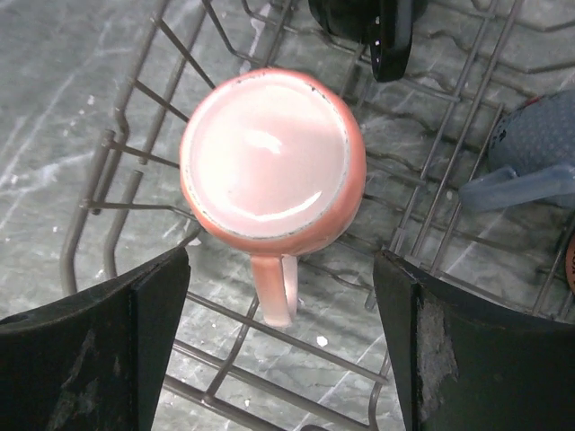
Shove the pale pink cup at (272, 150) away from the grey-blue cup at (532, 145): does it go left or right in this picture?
left
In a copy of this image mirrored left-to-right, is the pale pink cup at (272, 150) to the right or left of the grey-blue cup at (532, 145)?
right
